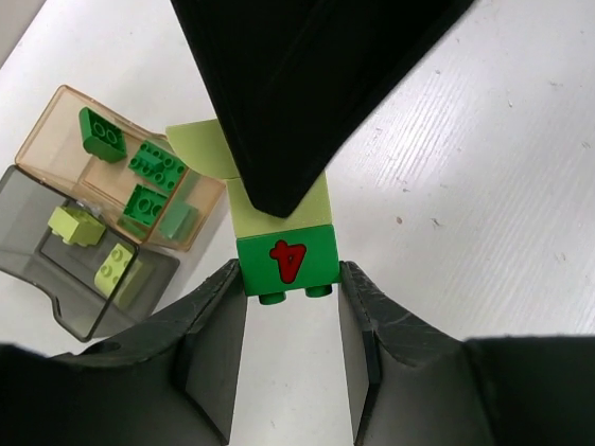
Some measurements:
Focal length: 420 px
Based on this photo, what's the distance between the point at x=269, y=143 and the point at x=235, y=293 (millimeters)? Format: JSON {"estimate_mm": 49}
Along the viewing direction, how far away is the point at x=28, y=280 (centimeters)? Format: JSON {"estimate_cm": 34.8}
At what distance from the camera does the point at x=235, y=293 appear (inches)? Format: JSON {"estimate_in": 5.1}
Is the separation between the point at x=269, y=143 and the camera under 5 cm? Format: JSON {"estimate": false}
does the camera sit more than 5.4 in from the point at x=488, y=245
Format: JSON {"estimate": true}
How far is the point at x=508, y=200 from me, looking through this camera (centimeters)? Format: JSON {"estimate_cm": 30.0}
